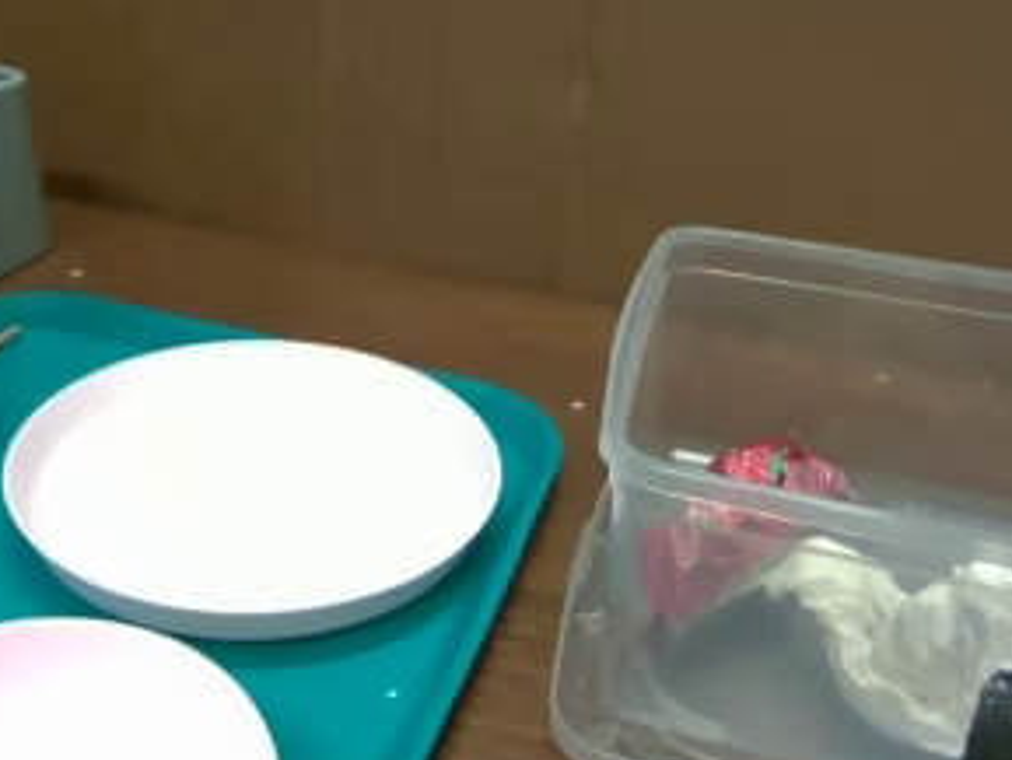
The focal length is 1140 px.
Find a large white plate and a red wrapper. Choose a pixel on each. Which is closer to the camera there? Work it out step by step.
Large white plate: pixel (250, 478), depth ≈ 44.6 cm
Red wrapper: pixel (716, 548), depth ≈ 30.1 cm
Comparison: 30.1 < 44.6
Closer: red wrapper
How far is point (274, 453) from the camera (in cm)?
46.2
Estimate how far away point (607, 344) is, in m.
0.588
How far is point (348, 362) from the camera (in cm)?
50.1
